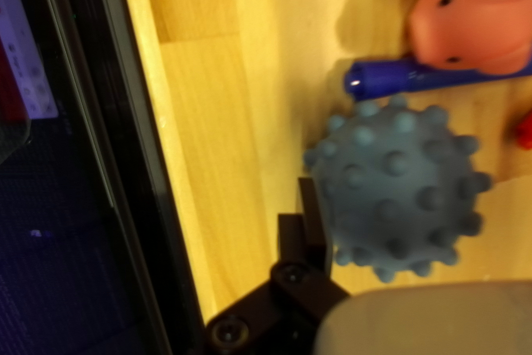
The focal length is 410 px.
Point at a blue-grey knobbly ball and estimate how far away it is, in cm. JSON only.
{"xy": [397, 188], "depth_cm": 14.7}
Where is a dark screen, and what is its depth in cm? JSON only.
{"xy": [10, 223], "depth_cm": 19.1}
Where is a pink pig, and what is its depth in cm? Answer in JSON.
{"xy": [475, 34], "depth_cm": 14.4}
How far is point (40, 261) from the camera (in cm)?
19.8
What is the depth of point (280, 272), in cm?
10.3
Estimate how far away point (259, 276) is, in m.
0.225
